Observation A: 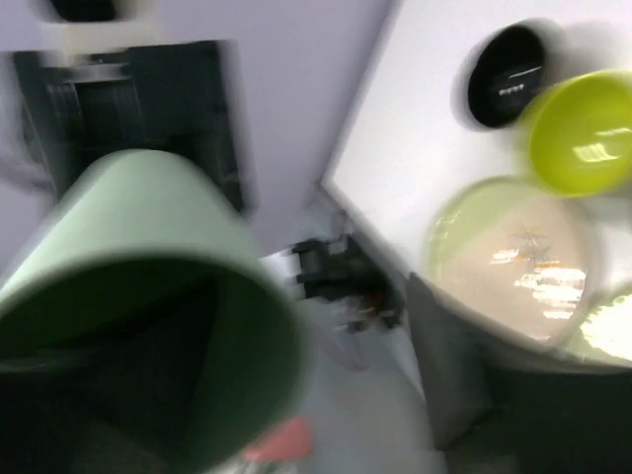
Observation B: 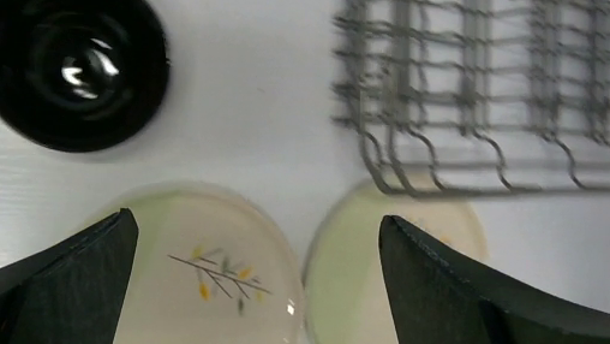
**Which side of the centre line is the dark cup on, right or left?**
left

